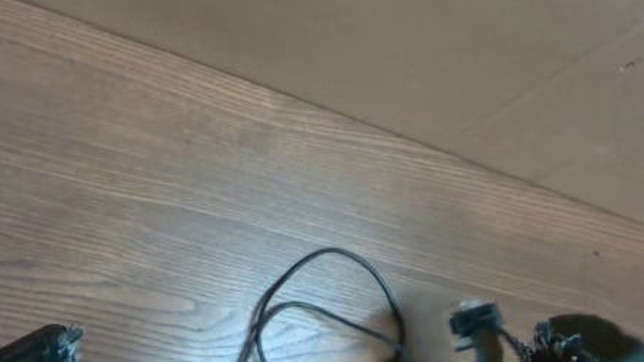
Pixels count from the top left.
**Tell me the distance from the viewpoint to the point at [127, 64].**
50.9 cm

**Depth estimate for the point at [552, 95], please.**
49.0 cm

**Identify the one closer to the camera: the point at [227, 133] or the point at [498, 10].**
the point at [498, 10]

